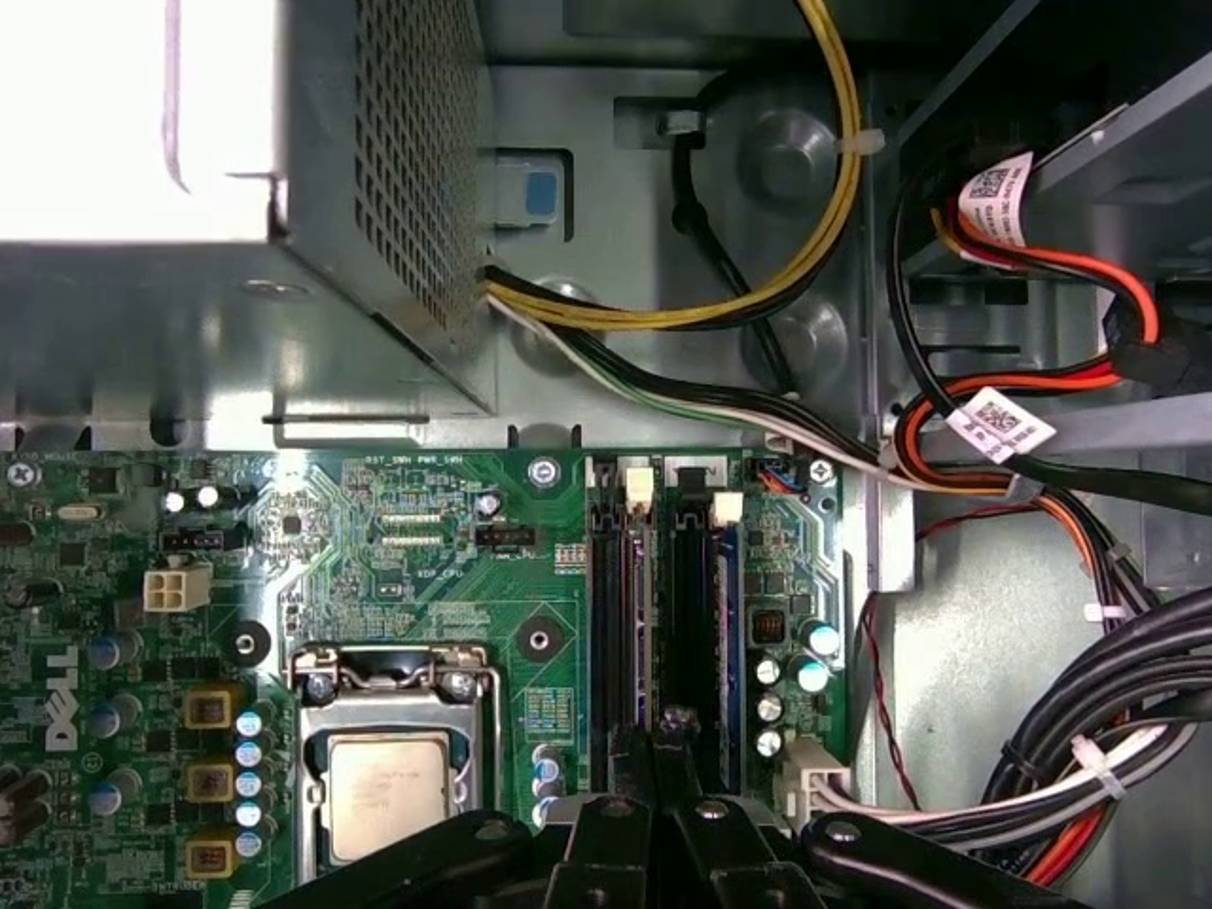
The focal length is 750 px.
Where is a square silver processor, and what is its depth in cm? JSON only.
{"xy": [389, 777], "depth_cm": 18.6}
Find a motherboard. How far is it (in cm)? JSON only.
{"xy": [279, 661], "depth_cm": 19.2}
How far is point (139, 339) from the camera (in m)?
0.092
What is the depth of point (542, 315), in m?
0.180
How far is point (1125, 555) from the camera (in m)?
0.167
